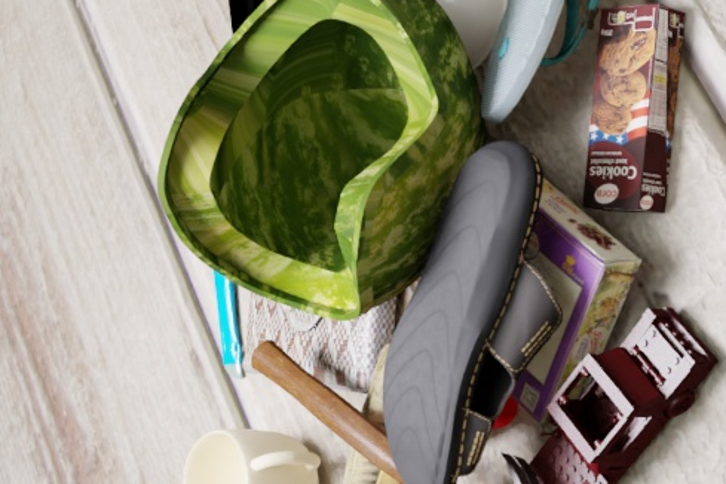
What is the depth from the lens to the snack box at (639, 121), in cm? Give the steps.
Edges: (643, 4), (622, 210)
Actual size across the line of sight ~ 14.9 cm
Size in the image = sqrt((643 - 622)**2 + (210 - 4)**2) = 207 px
Focal length ~ 1360 px
Distance from the camera = focal length * actual size / size in the image = 1360 * 14.9 / 207 = 97.9 cm
